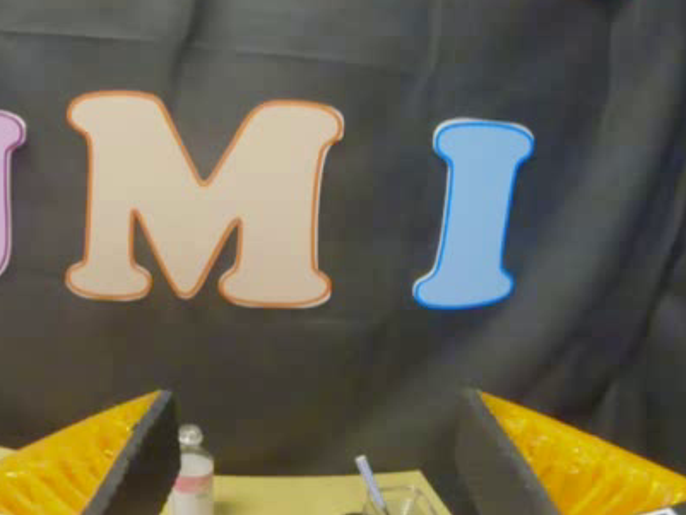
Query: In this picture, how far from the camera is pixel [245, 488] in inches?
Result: 31.5 inches
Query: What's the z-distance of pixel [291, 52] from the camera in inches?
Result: 27.0 inches
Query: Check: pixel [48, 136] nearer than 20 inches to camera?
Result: nope
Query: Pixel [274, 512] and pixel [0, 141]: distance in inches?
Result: 28.3 inches
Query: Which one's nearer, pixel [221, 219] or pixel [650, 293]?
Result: pixel [221, 219]
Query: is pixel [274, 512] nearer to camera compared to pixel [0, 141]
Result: nope
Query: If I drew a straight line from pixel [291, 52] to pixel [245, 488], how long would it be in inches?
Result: 29.3 inches
